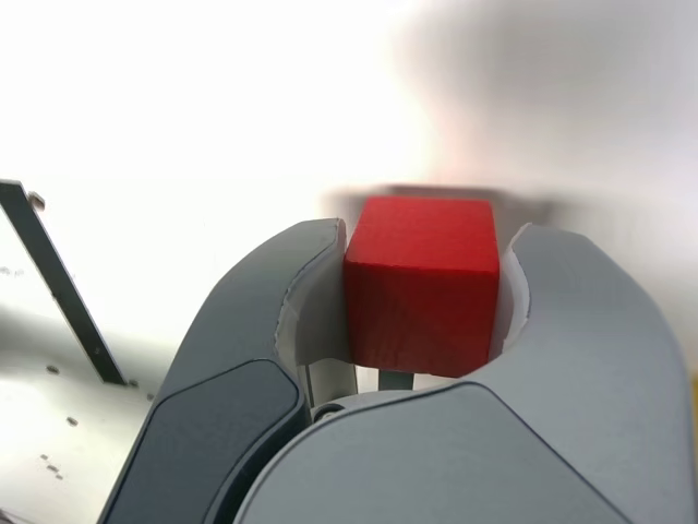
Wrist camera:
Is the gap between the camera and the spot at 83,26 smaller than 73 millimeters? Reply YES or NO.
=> NO
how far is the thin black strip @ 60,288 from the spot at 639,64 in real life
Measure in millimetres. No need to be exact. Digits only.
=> 281
